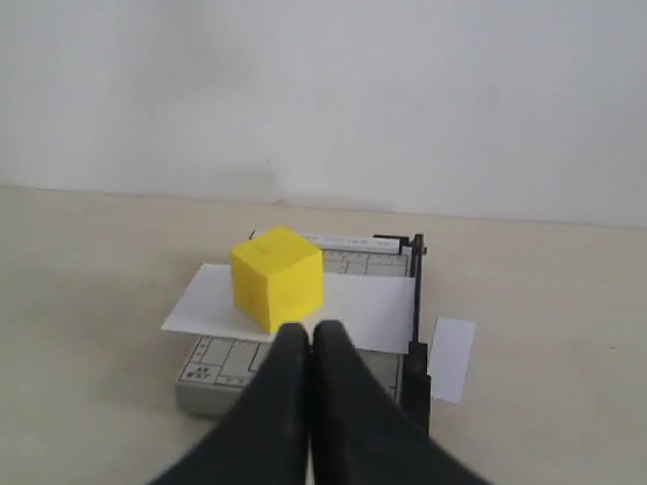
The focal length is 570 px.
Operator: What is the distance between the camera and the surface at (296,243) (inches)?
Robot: ~20 inches
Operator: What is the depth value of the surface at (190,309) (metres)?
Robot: ~0.53 metres
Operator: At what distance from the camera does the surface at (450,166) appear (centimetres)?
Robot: ~70 centimetres
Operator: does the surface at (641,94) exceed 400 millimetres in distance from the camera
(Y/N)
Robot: Y
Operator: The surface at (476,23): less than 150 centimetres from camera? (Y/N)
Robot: Y
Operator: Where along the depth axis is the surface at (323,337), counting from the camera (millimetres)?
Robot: ~108 millimetres
